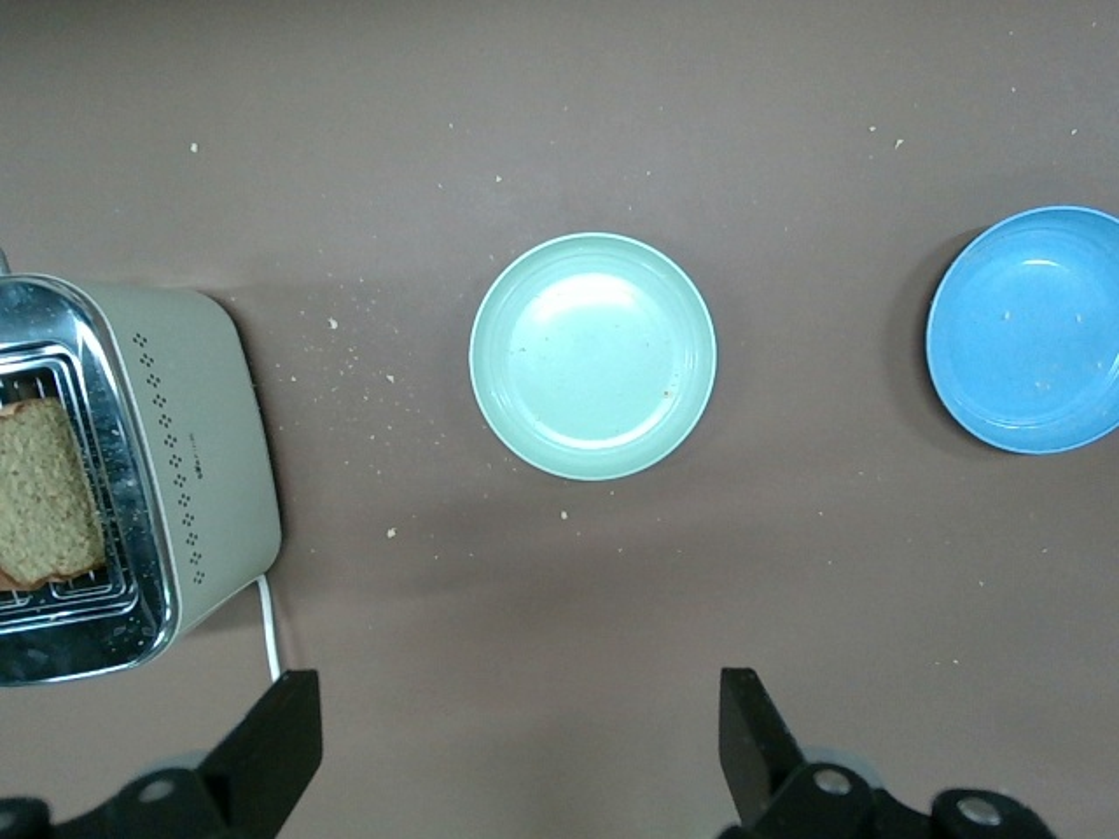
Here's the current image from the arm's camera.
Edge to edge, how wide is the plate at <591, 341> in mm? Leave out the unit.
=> 198
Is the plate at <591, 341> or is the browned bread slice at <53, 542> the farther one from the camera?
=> plate
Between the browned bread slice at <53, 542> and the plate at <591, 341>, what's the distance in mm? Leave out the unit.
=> 391
